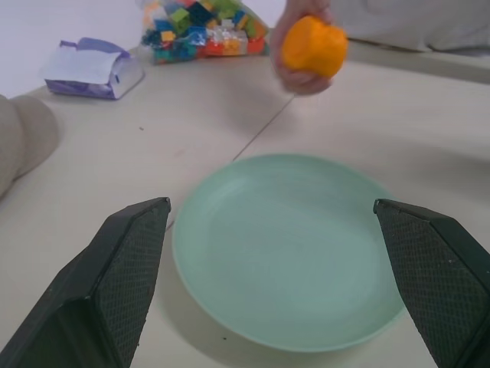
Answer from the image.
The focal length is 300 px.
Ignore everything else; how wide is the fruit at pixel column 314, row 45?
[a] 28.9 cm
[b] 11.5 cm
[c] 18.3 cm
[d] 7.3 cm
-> [d]
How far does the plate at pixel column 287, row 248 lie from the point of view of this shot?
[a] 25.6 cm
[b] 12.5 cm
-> [a]
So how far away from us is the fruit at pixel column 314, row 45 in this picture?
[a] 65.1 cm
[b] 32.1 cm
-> [b]
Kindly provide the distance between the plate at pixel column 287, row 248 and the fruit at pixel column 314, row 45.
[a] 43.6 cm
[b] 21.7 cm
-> [b]
